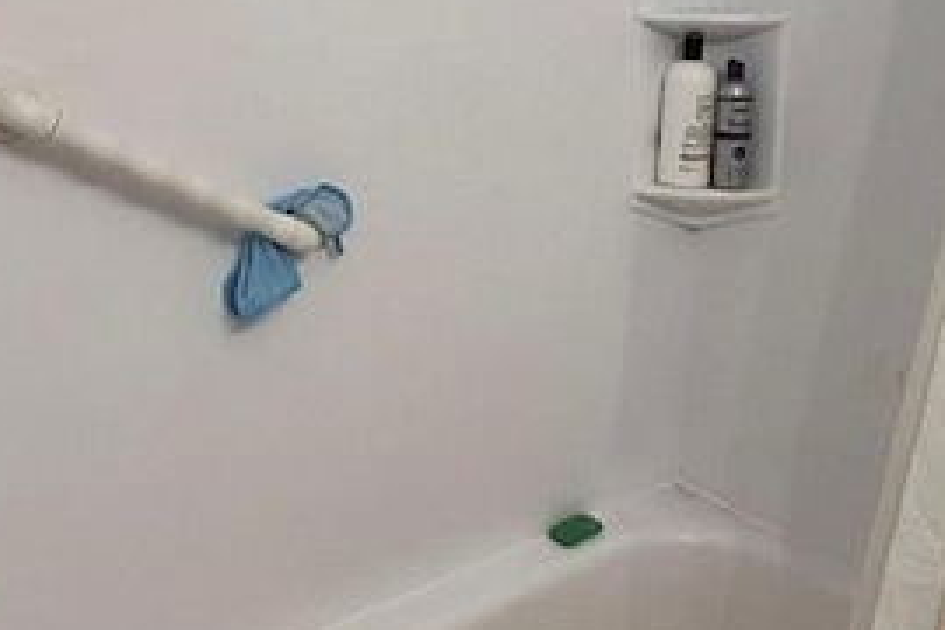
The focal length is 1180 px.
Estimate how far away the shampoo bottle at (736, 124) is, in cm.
181.4
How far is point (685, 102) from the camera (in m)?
1.805
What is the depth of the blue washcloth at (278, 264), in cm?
145.9
